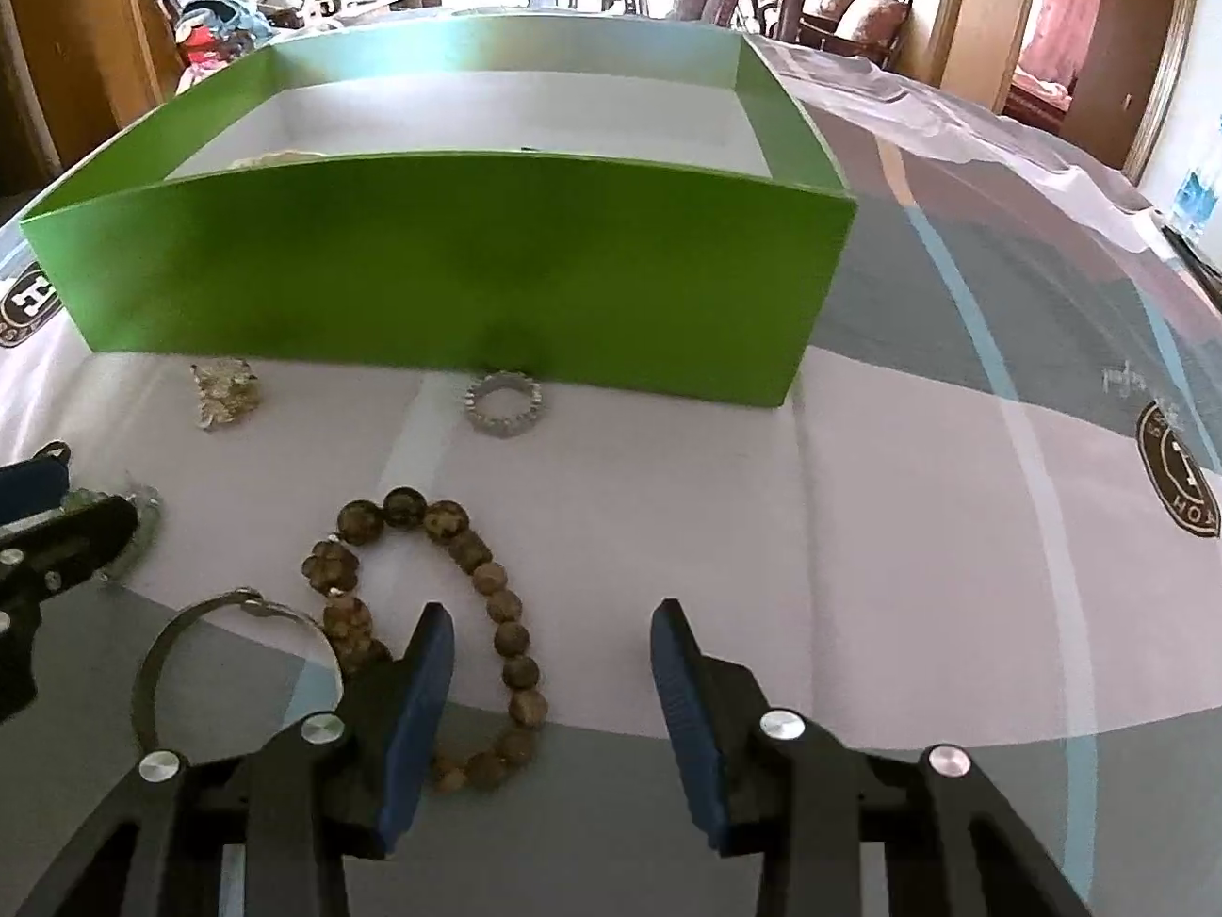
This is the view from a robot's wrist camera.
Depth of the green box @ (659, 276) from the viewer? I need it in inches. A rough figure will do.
5

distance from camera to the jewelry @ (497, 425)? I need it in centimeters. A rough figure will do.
16

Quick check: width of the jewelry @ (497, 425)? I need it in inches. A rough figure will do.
1

